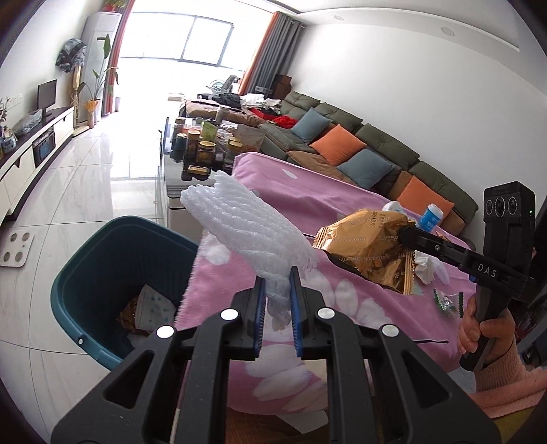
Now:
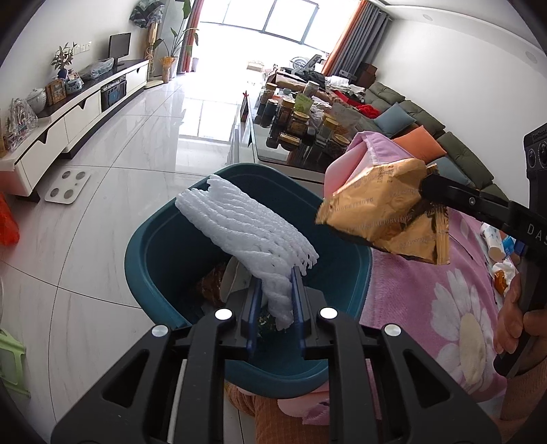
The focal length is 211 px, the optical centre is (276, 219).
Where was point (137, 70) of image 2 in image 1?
[63, 119]
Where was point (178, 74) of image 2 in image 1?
[102, 117]
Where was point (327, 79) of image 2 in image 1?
[242, 98]
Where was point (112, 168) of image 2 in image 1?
[52, 225]
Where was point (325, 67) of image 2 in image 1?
[241, 86]
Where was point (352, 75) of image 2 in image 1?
[268, 89]
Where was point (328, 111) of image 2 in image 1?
[234, 134]
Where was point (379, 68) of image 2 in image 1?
[294, 77]
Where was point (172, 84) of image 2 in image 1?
[97, 128]
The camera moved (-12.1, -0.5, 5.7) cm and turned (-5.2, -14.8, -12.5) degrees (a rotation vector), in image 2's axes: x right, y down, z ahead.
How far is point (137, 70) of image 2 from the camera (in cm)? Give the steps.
Match in image 1: (63, 119)
Lens distortion: too large to triangulate
Estimated depth ≈ 143.7 cm
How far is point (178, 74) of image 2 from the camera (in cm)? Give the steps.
Match in image 1: (102, 117)
Lens distortion: too large to triangulate
Estimated depth ≈ 247.7 cm
